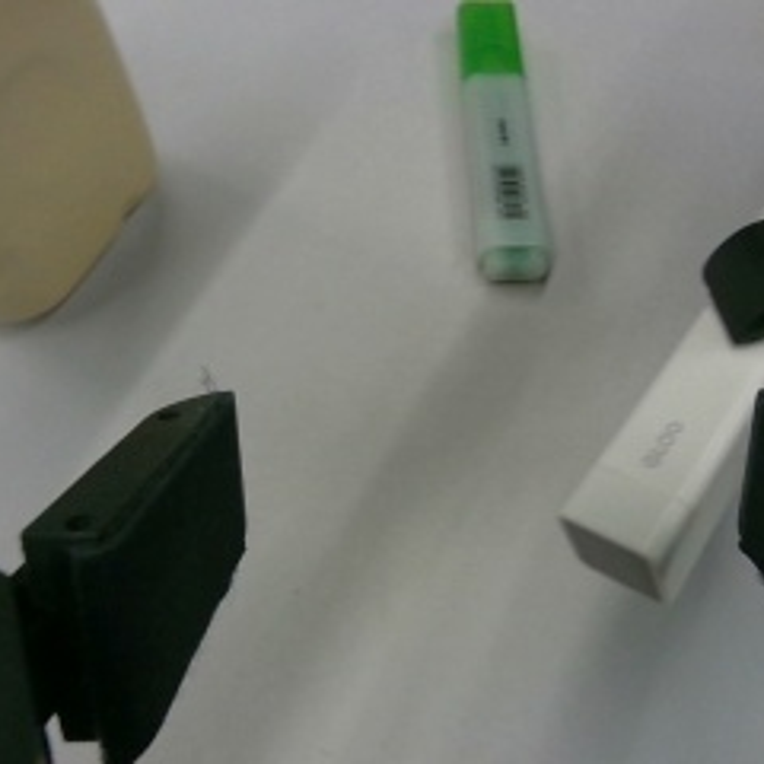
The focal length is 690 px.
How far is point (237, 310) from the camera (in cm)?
23.0
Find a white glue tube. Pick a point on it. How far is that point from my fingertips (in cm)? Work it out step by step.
Where the fingertips would meet: at (497, 428), depth ≈ 11.4 cm
White glue tube: at (498, 116), depth ≈ 24.9 cm
Forward = object depth - fingertip depth = 24.9 - 11.4 = 13.5 cm
Right of the fingertips ≈ 1.2 cm
Down from the fingertips ≈ -10.4 cm
Straight-line distance = sqrt(forward^2 + right^2 + down^2) = sqrt(13.5^2 + 1.2^2 + (-10.4)^2) = 17.1 cm
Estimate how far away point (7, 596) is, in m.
0.062
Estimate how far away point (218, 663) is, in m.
0.188
